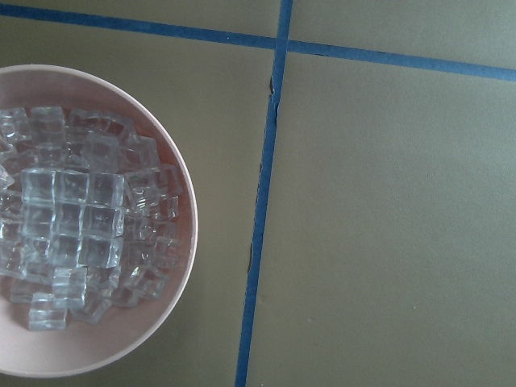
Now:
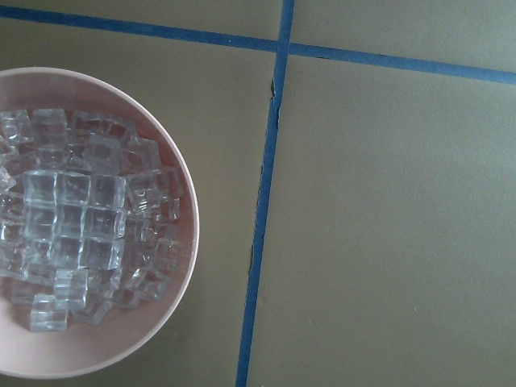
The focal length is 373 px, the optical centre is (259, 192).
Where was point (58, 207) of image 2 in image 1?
[56, 205]
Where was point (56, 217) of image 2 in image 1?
[54, 215]
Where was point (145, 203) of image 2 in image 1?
[144, 201]
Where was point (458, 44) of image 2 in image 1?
[457, 41]
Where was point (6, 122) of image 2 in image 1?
[4, 120]
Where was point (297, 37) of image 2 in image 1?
[295, 34]
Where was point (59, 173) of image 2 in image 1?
[57, 171]
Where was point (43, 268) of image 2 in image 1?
[42, 267]
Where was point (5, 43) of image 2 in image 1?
[2, 41]
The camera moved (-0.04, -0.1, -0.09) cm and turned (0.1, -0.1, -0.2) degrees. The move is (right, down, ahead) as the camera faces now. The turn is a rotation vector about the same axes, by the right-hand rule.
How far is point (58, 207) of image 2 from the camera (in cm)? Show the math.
Same point in image 1: (56, 205)
Lens distortion: small
Without the rotation = (56, 205) rotated by (-0.1, 0.1, 0.2) degrees = (57, 205)
Parallax in y = 205 - 207 = -2 px, too small to triangulate
Estimated depth ≈ 27.8 cm
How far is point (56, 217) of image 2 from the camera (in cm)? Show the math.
Same point in image 1: (54, 215)
Lens distortion: small
Without the rotation = (54, 215) rotated by (-0.1, 0.1, 0.2) degrees = (55, 215)
Parallax in y = 215 - 217 = -2 px, too small to triangulate
Estimated depth ≈ 27.9 cm
